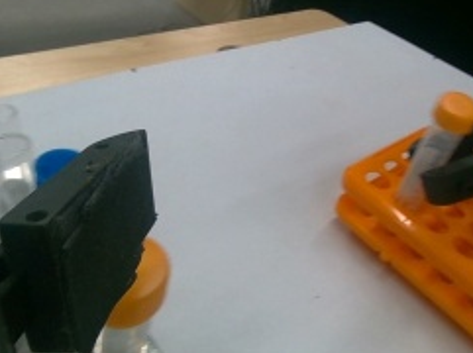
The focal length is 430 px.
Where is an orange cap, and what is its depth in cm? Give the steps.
Pixel: (138, 306)
Edge pixels: (128, 326), (163, 250)
Size in pixels = sqrt((163 - 128)^2 + (326 - 250)^2) = 84 px
True size: about 2.1 cm
Depth = focal length * true size / size in pixels = 430 * 2.1 / 84 = 10.8 cm
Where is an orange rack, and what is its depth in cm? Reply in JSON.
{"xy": [452, 248], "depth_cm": 24.5}
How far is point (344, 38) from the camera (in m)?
0.595
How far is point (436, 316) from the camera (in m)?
0.264
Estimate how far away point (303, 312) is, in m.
0.247
